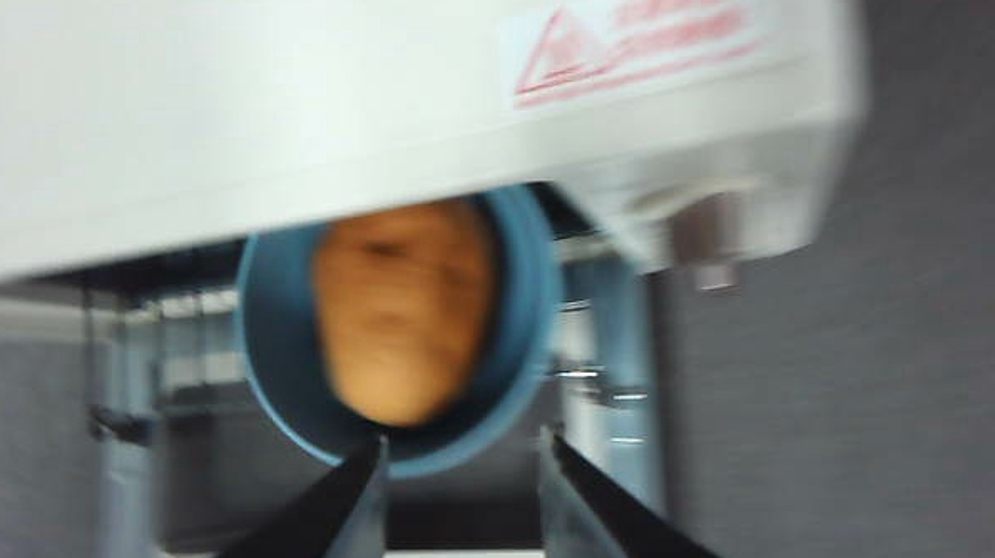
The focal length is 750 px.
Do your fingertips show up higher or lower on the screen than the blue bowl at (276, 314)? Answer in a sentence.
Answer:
In the image, the fingertips appear lower than the blue bowl at (276, 314).
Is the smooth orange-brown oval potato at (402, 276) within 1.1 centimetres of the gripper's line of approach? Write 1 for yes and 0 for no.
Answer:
0
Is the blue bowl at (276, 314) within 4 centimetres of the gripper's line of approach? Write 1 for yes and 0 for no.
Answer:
0
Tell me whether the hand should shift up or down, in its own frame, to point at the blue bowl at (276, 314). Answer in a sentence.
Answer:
It's down.
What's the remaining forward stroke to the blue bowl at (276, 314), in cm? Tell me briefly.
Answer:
About 15.1 centimetres, forward only.
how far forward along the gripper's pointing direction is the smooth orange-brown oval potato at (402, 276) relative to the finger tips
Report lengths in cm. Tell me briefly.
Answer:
Looks like 11.7 centimetres.
